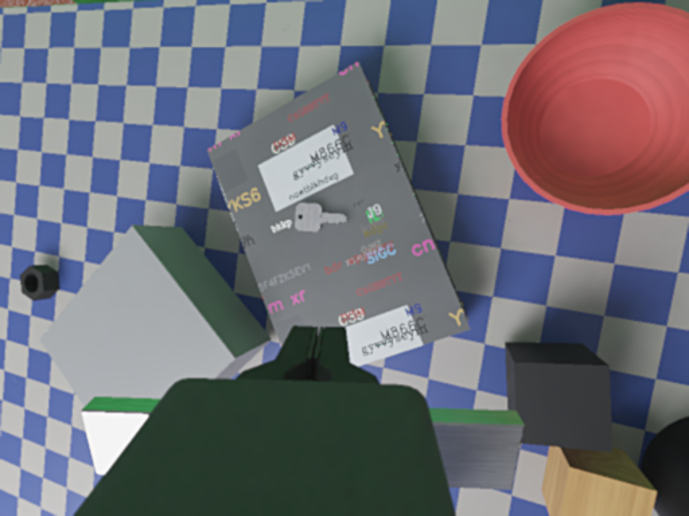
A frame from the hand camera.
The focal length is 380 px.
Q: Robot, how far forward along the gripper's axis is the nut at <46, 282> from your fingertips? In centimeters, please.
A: To be level with the nut at <46, 282>, the gripper must still advance 22.5 cm.
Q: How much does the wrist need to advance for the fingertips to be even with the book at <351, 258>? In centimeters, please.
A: Looking down the gripper's axis, the fingertips are behind the book at <351, 258> by 13.6 cm.
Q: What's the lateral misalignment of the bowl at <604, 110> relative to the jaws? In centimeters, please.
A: The left/right gap between the gripper fingers and the bowl at <604, 110> measures 17.3 cm right.
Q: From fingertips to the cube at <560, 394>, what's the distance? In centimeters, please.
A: From the end effector fingertips to the cube at <560, 394> it is 16.3 cm.
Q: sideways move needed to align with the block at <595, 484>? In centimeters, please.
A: To line the gripper up with the block at <595, 484>, it needs to move 15.4 cm right.
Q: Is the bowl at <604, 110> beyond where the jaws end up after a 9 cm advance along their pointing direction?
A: Yes
